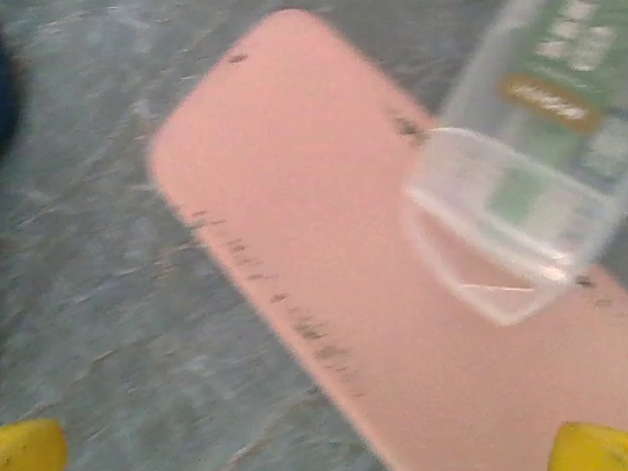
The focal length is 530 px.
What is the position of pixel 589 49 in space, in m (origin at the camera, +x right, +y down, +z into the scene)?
(0.062, -0.042, 0.121)

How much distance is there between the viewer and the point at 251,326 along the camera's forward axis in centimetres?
17.0

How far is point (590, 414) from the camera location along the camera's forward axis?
0.114 meters

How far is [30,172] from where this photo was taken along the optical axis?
0.678 ft

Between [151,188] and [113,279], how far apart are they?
3.5 centimetres

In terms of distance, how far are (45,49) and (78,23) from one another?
1.8cm

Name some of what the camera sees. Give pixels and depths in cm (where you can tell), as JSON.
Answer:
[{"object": "flat pink ruler", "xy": [303, 279], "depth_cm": 13.7}, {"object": "clear case", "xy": [555, 116]}]

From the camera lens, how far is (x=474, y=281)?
0.369 ft

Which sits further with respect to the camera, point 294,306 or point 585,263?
point 294,306

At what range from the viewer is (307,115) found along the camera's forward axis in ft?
0.478

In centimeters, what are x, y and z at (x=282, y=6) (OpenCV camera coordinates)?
(-1.1, -8.1, 18.8)

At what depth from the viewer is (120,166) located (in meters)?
0.195

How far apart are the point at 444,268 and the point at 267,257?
0.048 m

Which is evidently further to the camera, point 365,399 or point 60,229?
point 60,229

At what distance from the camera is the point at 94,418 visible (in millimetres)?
180

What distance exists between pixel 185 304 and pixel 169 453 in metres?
0.049

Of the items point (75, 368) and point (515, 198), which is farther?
point (75, 368)

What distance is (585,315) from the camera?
117mm
